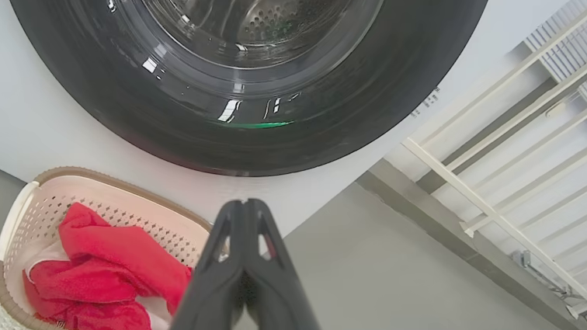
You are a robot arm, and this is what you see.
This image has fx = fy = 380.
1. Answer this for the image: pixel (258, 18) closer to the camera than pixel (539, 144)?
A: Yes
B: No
A: Yes
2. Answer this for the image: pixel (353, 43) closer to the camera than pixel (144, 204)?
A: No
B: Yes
B: Yes
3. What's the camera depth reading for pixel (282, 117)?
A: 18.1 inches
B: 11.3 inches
A: 18.1 inches
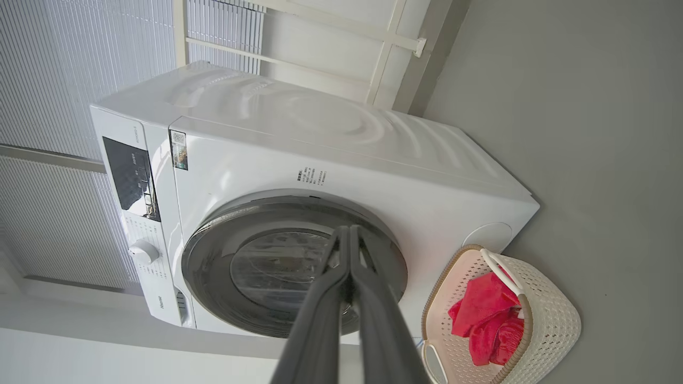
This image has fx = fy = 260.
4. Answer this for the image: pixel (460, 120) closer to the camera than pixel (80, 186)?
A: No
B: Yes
B: Yes
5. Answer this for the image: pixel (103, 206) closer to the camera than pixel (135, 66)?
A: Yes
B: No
B: No
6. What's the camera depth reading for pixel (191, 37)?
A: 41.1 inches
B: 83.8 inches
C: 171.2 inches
A: 41.1 inches
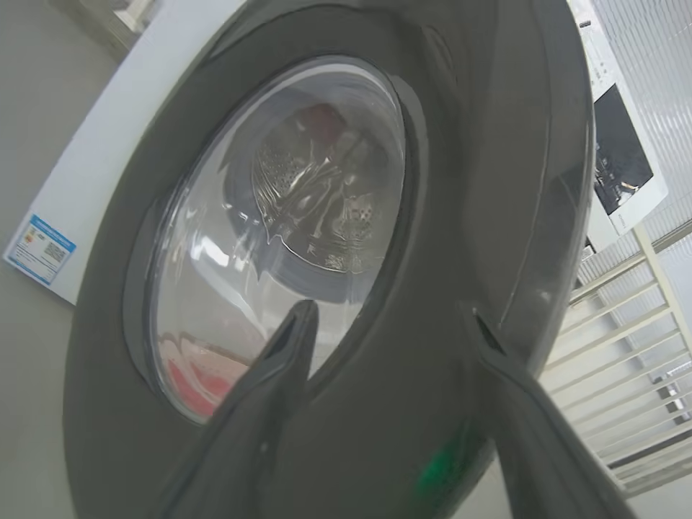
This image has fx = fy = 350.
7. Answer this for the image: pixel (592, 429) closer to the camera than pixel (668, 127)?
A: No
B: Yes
A: No
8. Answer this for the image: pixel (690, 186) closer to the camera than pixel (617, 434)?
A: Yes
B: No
A: Yes
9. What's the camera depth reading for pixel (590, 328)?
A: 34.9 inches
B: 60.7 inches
B: 60.7 inches
